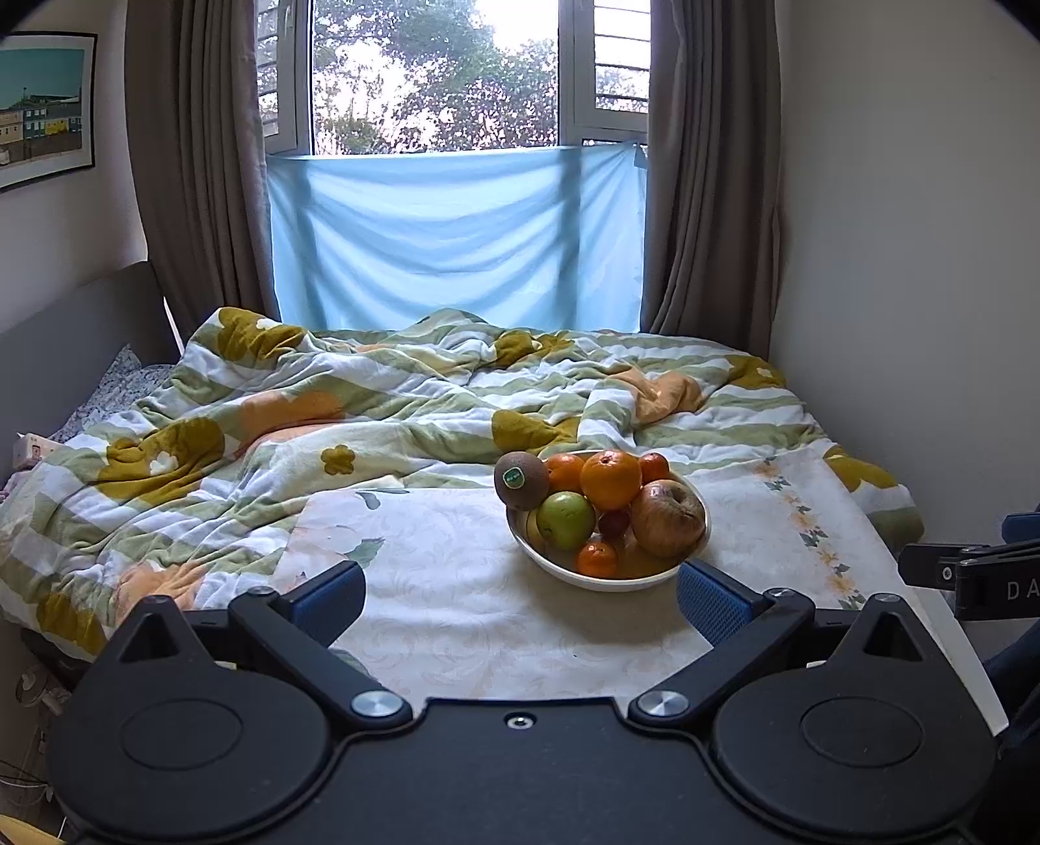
I'm about to grab the kiwi. How wide is it?

5 centimetres

When you look at this picture and think about how far things are from the camera, which would you say is nearer, the kiwi or the green-striped blanket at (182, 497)?

the kiwi

